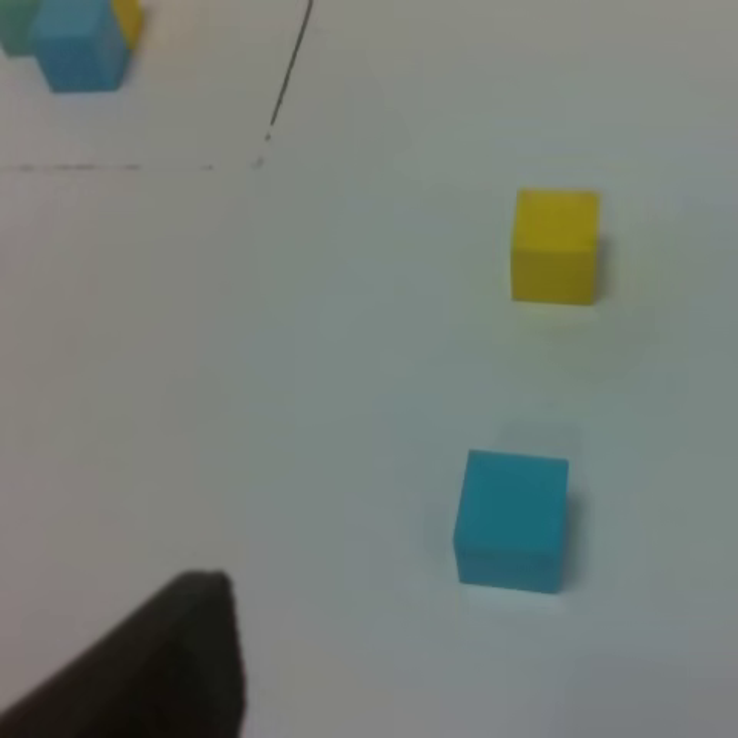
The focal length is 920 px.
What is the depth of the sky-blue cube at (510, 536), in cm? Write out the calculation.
Real size ≈ 5.2 cm
Opposite edges: (505, 587), (518, 456)
Size in the image = √((518 − 505)² + (587 − 456)²) = 132 px
Distance from the camera = focal length × real size ÷ size in the image = 920 × 5.2 ÷ 132 = 36.2 cm
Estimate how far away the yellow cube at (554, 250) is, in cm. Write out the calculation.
Real size ≈ 5.4 cm
Opposite edges: (553, 302), (556, 190)
Size in the image = √((556 − 553)² + (302 − 190)²) = 112 px
Distance from the camera = focal length × real size ÷ size in the image = 920 × 5.4 ÷ 112 = 44.4 cm
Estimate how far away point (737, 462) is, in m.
0.398
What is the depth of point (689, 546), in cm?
37.4
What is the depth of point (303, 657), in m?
0.350
